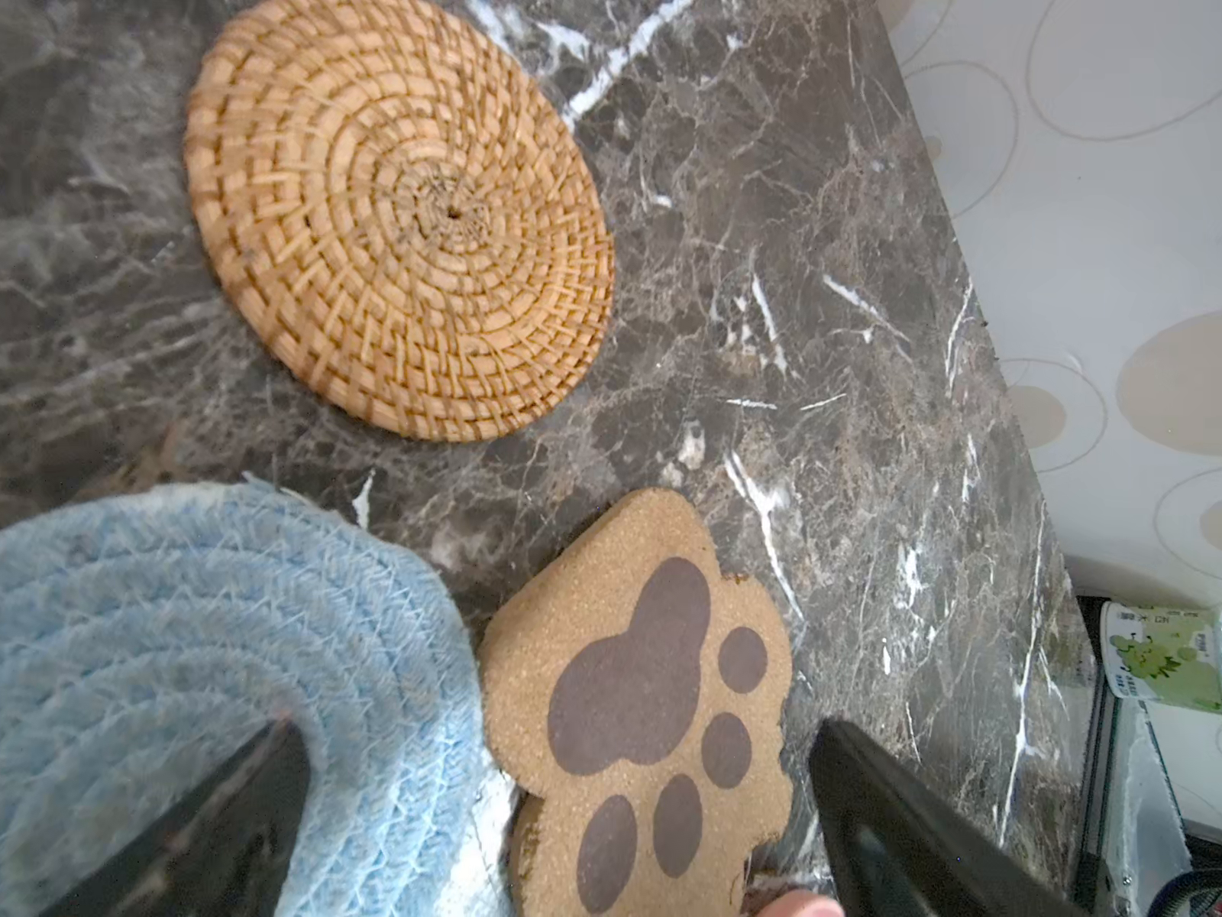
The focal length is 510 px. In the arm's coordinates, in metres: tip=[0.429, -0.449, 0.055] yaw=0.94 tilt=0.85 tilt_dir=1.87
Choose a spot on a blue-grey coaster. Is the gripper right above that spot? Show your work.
Blue-grey coaster: pixel (151, 633)
Going straight down, the gripper lands at: (489, 710)
Offset right in the picture ~ -0.065 m
Offset up in the picture ~ 0.021 m
Picture right, in the arm's axes = (cos(yaw), sin(yaw)) = (cos(0.94), sin(0.94)) = (0.590, 0.808)
Picture up, in the arm's axes = (-sin(yaw), cos(yaw)) = (-0.808, 0.590)
Move = offset right * picture right + offset up * picture up = -0.065 * (0.590, 0.808) + 0.021 * (-0.808, 0.590) = (-0.055, -0.040) m
New position = tip + move = (0.429, -0.449) + (-0.055, -0.040) = (0.374, -0.489) m
Length of the move = sqrt((-0.055)**2 + (-0.040)**2) = 0.068 m
Lined up (within 0.02 m)? 0.068 >= 0.02, so no
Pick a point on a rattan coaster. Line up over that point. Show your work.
Rattan coaster: pixel (398, 213)
Going straight down, the gripper lands at: (489, 710)
Offset right in the picture ~ -0.027 m
Offset up in the picture ~ 0.109 m
Picture right, in the arm's axes = (cos(yaw), sin(yaw)) = (cos(0.94), sin(0.94)) = (0.590, 0.808)
Picture up, in the arm's axes = (-sin(yaw), cos(yaw)) = (-0.808, 0.590)
Move = offset right * picture right + offset up * picture up = -0.027 * (0.590, 0.808) + 0.109 * (-0.808, 0.590) = (-0.104, 0.042) m
New position = tip + move = (0.429, -0.449) + (-0.104, 0.042) = (0.325, -0.407) m
Length of the move = sqrt((-0.104)**2 + 0.042**2) = 0.112 m
Lined up already (within 0.02 m)? 0.112 >= 0.02, so no
